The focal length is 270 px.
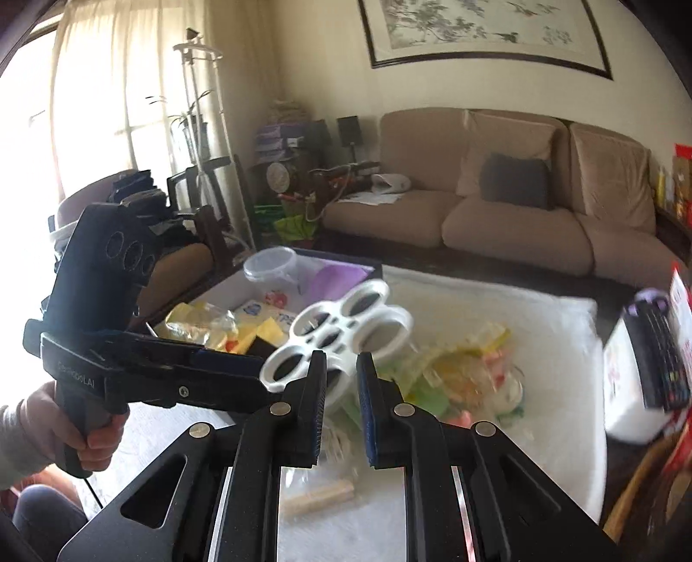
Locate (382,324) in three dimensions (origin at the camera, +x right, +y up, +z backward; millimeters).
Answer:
(27, -24, -168)

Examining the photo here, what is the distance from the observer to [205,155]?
1224 mm

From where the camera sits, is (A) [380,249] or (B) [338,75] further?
(B) [338,75]

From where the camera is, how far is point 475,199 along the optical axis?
109.9 centimetres

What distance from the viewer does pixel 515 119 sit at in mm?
968

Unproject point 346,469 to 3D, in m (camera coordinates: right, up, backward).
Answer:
(0.008, -0.213, -0.259)

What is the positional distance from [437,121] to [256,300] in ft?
4.559

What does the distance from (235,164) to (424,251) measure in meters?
1.092

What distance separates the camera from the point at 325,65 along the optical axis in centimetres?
153.7

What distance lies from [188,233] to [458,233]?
115.6 cm

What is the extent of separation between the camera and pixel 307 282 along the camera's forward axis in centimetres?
53.6

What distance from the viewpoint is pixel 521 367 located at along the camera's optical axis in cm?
32.9

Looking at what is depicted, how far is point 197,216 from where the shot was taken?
39.25 inches

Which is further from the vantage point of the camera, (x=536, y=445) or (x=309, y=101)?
(x=309, y=101)

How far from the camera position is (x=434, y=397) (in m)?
0.304

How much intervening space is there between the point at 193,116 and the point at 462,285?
1.565 metres

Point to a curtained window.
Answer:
(108, 108)

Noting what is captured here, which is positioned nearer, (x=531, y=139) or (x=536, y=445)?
(x=536, y=445)
